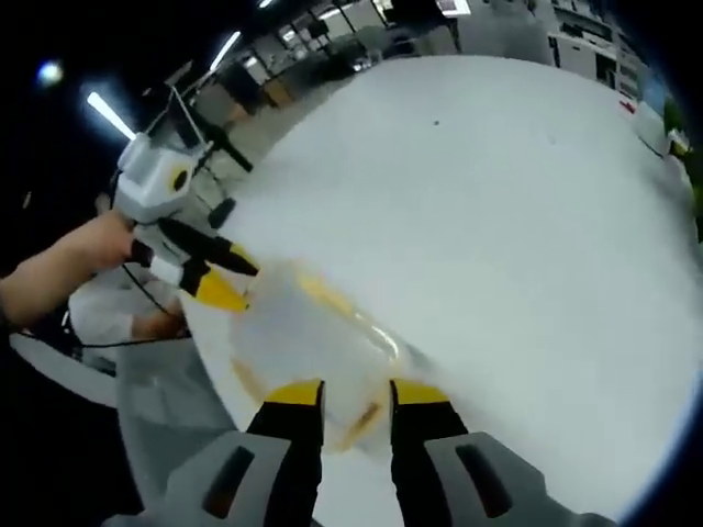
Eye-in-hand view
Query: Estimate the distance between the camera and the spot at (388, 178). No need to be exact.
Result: 324 mm
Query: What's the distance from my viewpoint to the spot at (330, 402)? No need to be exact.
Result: 211 mm
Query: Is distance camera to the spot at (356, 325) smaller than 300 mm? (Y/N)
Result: Y
